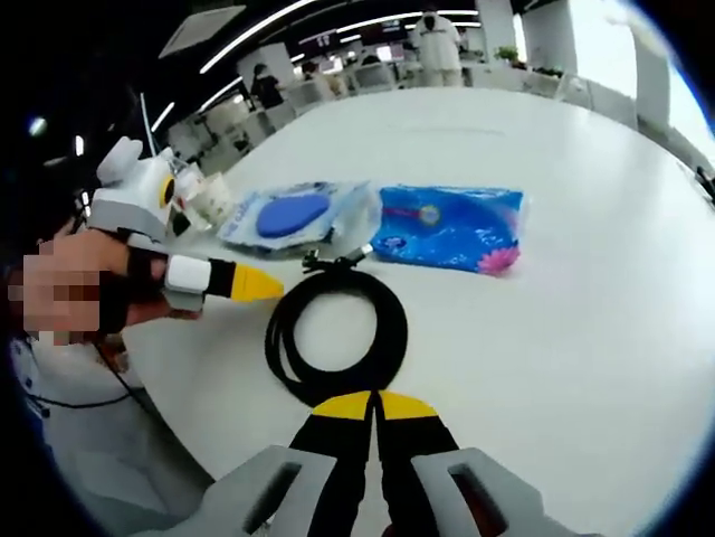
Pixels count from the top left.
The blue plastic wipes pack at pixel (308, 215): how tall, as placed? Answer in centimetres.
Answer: 2.9
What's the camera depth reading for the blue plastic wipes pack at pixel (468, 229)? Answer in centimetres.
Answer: 18.7
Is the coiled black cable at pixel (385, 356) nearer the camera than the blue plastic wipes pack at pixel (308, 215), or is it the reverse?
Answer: coiled black cable
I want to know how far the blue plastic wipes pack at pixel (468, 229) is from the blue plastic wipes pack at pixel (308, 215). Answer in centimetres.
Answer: 16.7
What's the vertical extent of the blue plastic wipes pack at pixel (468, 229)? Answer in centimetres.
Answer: 3.1
